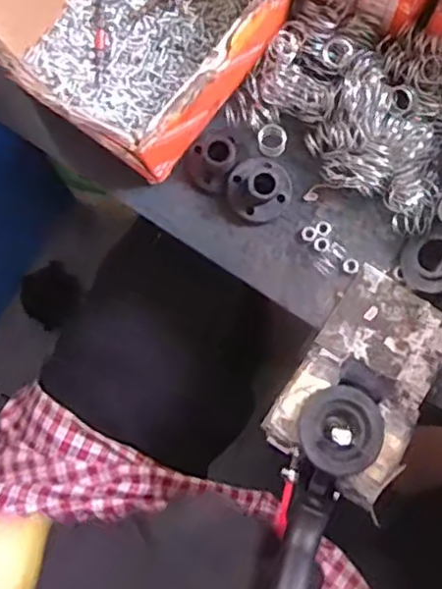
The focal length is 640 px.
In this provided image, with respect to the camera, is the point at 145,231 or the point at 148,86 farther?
the point at 145,231

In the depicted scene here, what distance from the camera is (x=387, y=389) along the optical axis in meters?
0.375

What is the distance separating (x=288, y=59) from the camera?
40.1 cm

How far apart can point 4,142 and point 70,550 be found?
1.821ft

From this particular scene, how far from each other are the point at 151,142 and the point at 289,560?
0.235m

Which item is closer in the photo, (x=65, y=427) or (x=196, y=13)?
(x=196, y=13)

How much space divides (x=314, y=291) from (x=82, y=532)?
0.620 feet

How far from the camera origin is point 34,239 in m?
0.994

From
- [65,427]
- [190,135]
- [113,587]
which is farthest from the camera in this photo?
[65,427]

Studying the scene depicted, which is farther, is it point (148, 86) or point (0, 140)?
point (0, 140)

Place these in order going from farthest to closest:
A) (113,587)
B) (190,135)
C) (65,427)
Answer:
1. (65,427)
2. (190,135)
3. (113,587)

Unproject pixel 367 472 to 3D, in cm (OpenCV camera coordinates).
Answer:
(8.3, 9.8, 36.6)

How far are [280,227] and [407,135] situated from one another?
0.101 metres

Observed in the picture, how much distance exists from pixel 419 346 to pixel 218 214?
15.5 centimetres

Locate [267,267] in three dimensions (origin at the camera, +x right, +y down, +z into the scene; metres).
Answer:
(0.031, -0.019, 0.416)

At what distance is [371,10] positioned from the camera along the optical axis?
39.1 cm

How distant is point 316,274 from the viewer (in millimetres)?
411

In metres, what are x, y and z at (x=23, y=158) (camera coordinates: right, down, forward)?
(-0.250, -0.175, 0.814)

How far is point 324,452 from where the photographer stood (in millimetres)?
366

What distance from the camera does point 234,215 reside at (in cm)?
41.6

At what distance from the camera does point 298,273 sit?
413mm

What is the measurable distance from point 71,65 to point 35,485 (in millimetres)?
295

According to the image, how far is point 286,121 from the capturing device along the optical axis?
0.415 metres
